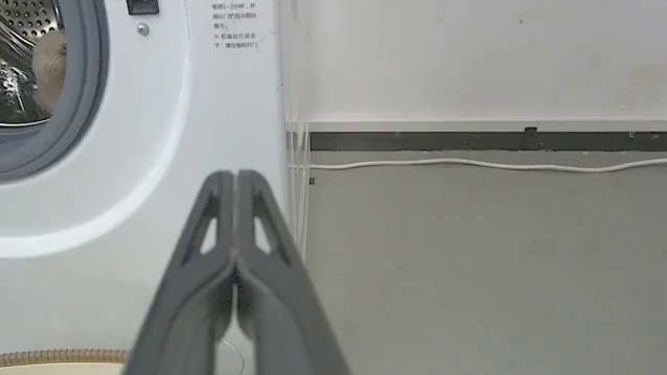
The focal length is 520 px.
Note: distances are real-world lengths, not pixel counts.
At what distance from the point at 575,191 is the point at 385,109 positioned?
33.7cm

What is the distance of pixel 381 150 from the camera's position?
3.362 feet

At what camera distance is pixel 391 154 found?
1021 millimetres

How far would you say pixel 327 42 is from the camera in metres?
0.90

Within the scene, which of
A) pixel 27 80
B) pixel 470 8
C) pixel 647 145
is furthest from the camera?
pixel 647 145

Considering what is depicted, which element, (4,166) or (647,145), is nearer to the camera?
(4,166)

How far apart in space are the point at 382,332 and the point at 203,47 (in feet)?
1.62

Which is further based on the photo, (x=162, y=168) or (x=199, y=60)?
(x=162, y=168)

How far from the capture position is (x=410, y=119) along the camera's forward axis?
0.99m

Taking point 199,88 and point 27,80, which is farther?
point 27,80

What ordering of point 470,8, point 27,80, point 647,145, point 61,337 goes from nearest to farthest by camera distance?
point 61,337, point 27,80, point 470,8, point 647,145

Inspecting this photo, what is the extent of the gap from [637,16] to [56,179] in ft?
2.91

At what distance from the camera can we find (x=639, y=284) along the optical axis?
2.586 ft

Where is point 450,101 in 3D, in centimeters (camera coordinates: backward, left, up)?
(-96.5, -20.2, 15.5)

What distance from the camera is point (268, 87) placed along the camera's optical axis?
35.5cm

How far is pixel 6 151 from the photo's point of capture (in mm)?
421

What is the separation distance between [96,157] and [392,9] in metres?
0.60

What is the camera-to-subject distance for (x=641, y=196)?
3.048ft

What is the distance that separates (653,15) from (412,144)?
1.360 ft

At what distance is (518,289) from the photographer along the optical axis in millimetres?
775

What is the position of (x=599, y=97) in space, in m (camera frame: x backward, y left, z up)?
(-0.962, -0.443, 0.156)

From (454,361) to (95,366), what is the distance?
0.43 m

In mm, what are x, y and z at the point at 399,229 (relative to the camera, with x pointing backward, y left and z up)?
(-865, -101, -65)
